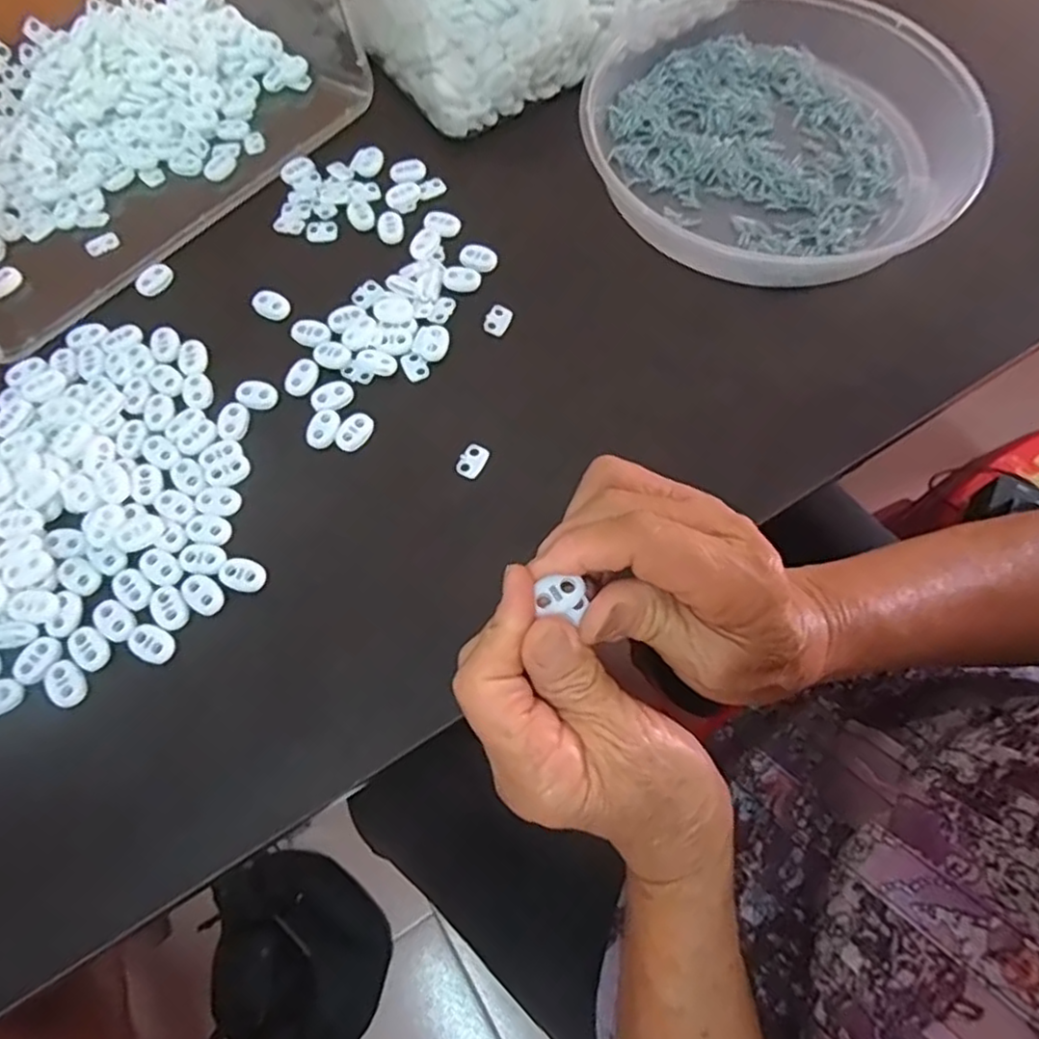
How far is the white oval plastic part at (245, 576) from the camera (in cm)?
33.0
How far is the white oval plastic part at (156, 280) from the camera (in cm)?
40.2
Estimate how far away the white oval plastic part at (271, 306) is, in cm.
39.4
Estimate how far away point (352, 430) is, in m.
0.36
